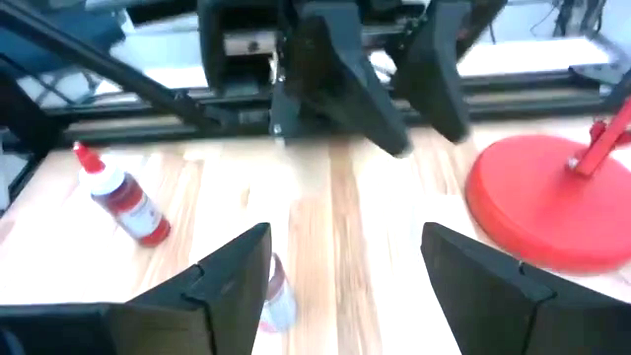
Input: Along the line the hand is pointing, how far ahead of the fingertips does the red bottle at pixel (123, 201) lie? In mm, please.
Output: Around 143 millimetres forward.
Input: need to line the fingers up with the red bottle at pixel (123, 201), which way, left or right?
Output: My answer: left.
